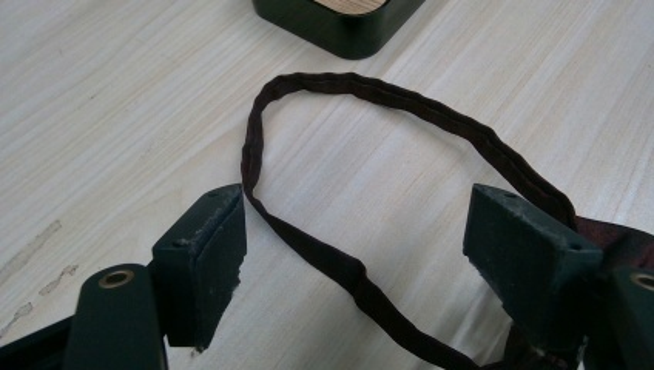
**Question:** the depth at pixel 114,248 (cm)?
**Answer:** 15.6 cm

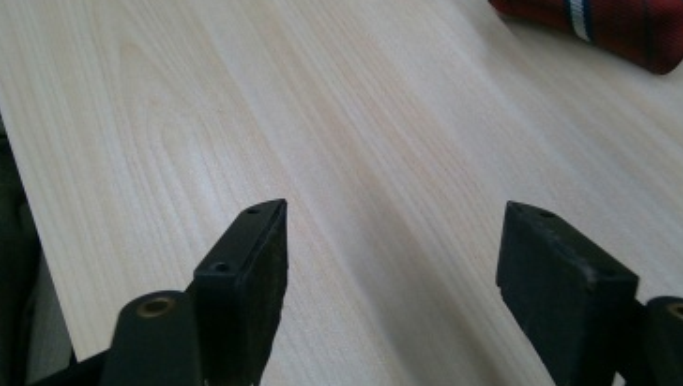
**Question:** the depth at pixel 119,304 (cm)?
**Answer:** 16.0 cm

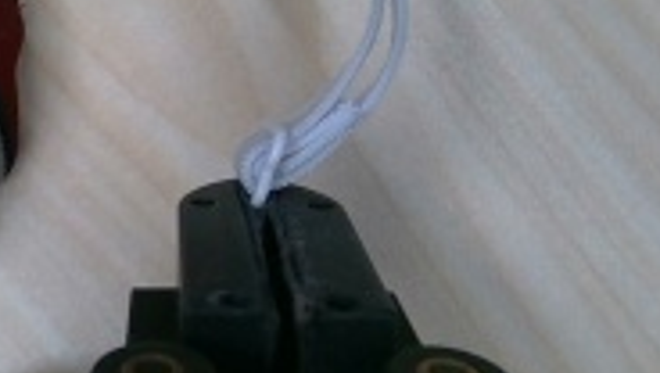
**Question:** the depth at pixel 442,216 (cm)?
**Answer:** 14.2 cm

